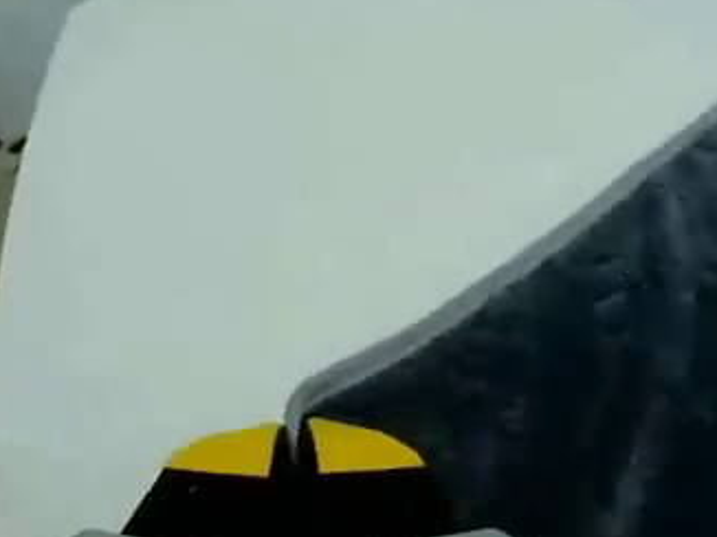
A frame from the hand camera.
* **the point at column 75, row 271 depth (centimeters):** 22.0
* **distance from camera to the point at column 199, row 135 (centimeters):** 26.2
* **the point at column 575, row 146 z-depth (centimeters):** 19.6
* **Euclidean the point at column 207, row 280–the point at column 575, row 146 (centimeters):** 17.8
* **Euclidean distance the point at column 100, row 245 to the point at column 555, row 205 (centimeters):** 22.7
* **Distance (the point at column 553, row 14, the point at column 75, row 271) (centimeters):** 33.5
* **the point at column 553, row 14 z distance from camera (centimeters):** 26.0
